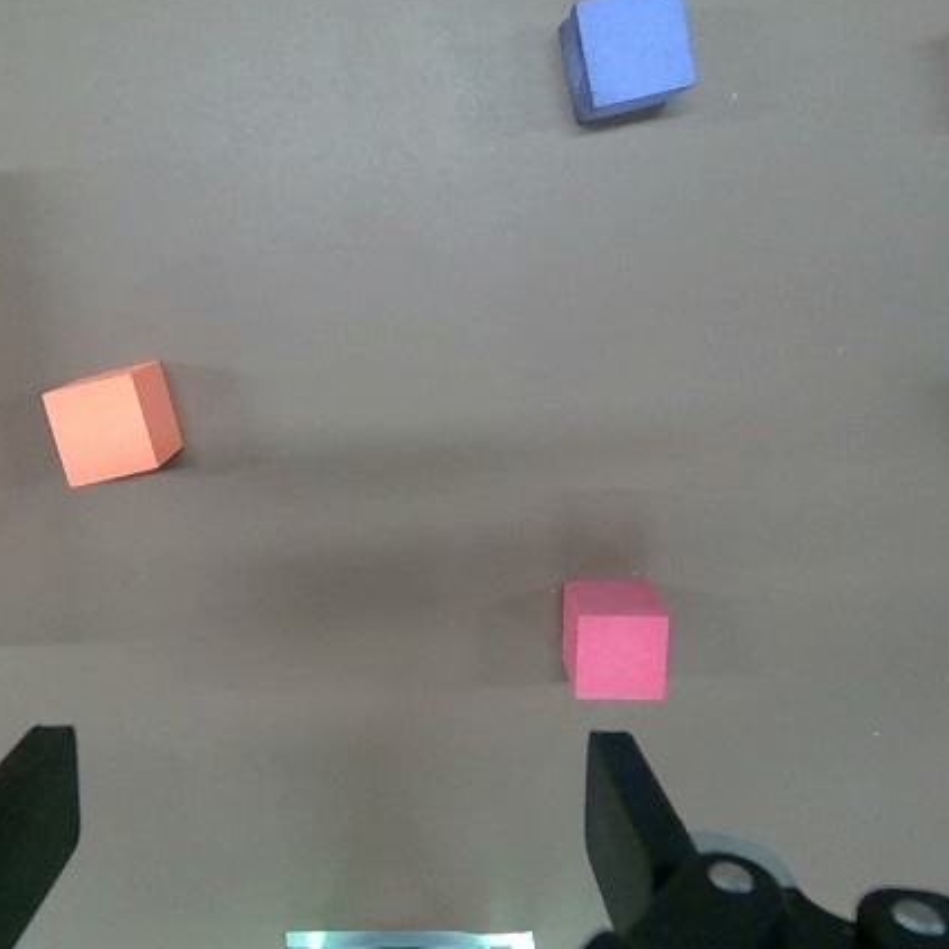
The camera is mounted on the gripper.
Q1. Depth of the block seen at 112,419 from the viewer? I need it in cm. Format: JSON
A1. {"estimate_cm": 53.7}

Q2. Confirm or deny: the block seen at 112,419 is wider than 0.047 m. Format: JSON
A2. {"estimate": true}

